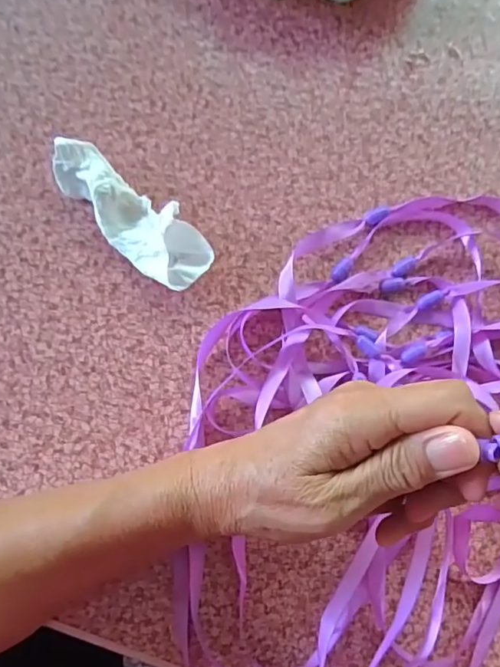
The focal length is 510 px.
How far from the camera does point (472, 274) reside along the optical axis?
1.103 feet

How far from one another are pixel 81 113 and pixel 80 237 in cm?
8.1

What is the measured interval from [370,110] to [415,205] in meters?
0.07

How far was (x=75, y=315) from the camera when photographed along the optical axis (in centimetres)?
32.0

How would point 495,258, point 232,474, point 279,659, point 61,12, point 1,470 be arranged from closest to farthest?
point 232,474
point 279,659
point 1,470
point 495,258
point 61,12

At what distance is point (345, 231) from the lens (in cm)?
33.7

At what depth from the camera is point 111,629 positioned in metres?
0.27

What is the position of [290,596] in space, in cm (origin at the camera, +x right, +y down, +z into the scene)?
(2.3, 15.3, 27.5)

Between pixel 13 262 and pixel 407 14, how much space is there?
30.8 cm

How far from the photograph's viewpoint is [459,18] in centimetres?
38.8

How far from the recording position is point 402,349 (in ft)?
1.01

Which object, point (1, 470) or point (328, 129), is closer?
point (1, 470)

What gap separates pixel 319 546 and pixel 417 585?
6.0 cm

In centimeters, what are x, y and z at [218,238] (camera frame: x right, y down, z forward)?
(-1.9, -5.6, 33.8)

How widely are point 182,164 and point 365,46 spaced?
15.0 cm

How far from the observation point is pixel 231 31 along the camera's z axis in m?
0.38

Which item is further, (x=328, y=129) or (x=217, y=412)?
(x=328, y=129)

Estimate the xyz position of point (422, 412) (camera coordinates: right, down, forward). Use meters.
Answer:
(0.065, 0.030, 0.187)

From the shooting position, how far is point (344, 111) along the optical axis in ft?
1.20

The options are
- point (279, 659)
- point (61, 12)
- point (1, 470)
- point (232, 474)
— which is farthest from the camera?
point (61, 12)

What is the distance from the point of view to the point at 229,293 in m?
0.33

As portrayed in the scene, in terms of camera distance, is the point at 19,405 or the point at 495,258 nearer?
the point at 19,405

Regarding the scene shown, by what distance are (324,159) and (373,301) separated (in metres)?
0.10
